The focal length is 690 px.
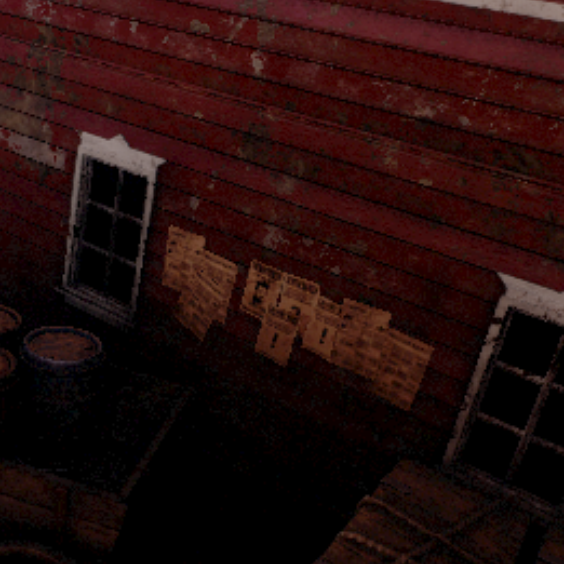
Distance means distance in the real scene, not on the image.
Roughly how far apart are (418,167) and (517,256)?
915 mm

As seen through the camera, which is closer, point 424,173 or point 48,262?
point 424,173

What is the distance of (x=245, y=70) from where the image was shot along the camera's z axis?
17.9 feet

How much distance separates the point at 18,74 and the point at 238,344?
344 centimetres

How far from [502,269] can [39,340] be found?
350 centimetres

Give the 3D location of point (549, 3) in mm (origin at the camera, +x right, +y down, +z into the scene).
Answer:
(1638, -1719, 4364)

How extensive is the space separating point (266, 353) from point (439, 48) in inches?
108

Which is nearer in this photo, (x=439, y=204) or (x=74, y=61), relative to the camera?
(x=439, y=204)

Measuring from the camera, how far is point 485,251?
4.86 m

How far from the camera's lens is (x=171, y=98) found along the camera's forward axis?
584 cm

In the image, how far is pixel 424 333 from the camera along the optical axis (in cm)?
519

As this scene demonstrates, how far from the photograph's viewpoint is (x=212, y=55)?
18.3ft

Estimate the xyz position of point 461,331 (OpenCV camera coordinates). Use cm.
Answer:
(128, 36, 507)

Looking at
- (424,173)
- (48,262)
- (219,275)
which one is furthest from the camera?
(48,262)

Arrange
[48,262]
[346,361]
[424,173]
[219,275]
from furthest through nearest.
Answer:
1. [48,262]
2. [219,275]
3. [346,361]
4. [424,173]

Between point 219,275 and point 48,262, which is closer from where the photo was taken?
point 219,275

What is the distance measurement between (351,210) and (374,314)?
2.66 ft

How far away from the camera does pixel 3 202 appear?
712cm

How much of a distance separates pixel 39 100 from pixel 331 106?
308 centimetres

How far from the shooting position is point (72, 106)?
641 centimetres

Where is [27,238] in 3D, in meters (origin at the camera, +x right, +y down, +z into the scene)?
(-2.66, -0.45, 7.05)

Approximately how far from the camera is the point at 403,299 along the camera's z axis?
521 centimetres

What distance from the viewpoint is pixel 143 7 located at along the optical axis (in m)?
5.80
